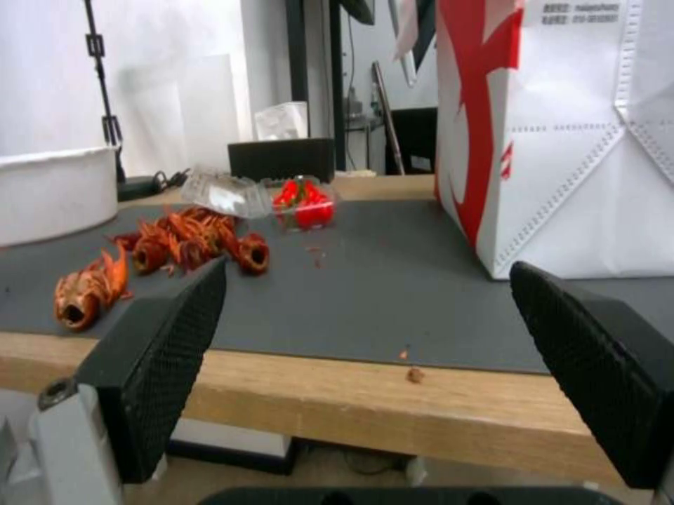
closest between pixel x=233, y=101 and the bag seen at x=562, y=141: the bag seen at x=562, y=141
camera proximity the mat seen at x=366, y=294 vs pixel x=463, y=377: pixel x=463, y=377
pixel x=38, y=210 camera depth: 48.4 cm
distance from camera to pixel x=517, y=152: 26.8 cm
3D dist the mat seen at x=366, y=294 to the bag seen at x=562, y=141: 17.9 cm
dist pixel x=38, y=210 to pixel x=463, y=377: 58.8 cm
